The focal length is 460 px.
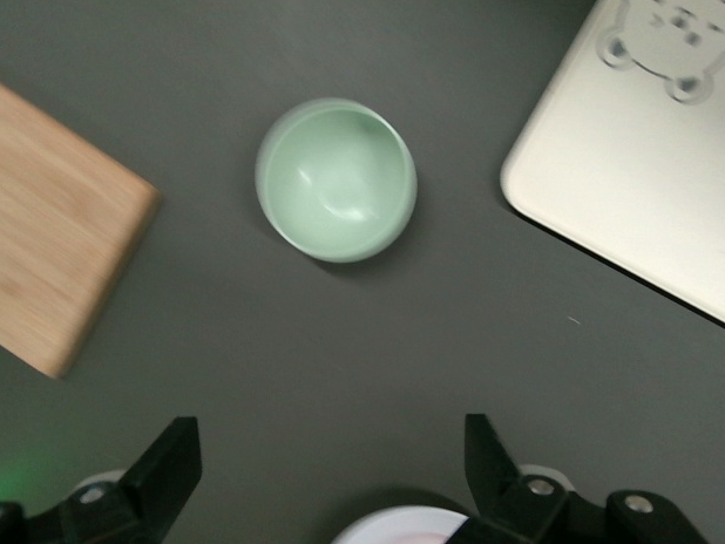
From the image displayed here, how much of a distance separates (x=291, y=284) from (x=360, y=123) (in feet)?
0.56

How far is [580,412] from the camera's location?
44.8cm

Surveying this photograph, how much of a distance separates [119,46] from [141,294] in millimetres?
257

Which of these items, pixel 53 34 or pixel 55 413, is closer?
pixel 53 34

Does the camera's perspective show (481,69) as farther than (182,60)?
No

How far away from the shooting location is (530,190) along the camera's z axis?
0.43m

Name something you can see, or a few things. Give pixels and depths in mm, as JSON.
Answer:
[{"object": "plate", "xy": [393, 529], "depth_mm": 449}, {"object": "green bowl", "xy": [336, 181], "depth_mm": 448}]

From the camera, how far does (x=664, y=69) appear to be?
0.41 m

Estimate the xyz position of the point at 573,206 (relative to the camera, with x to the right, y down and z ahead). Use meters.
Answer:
(0.198, -0.061, 0.425)

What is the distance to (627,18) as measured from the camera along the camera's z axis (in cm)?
40.7

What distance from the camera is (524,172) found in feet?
1.40

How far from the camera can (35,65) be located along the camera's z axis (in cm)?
47.3

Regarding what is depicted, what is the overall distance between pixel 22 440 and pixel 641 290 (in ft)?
2.23

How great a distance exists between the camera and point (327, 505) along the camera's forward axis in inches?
19.05

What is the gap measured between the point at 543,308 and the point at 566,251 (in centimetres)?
5.9

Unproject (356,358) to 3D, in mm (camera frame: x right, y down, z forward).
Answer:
(-7, 88, 466)

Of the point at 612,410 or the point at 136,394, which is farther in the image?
the point at 136,394

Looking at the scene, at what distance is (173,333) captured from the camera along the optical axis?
48.4cm
